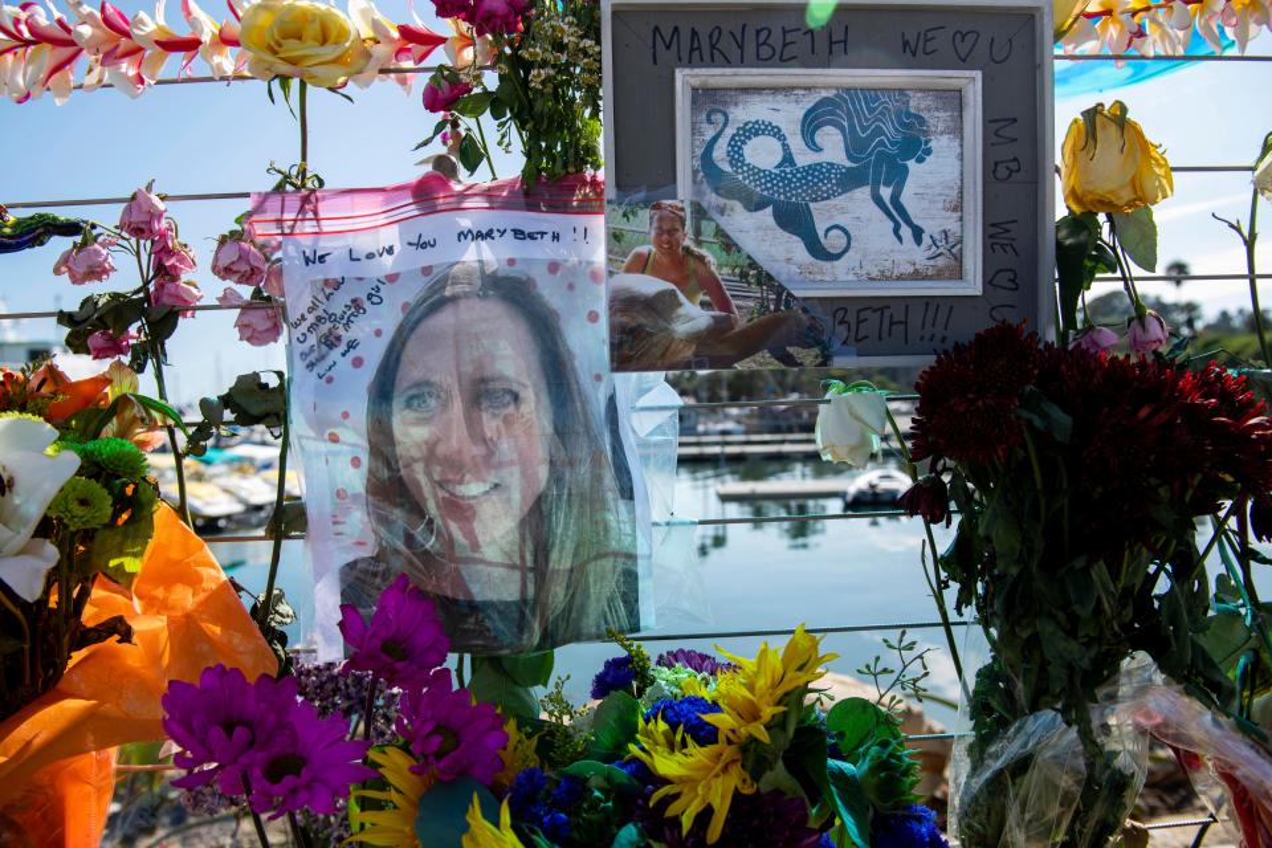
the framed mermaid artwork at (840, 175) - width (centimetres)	19.6
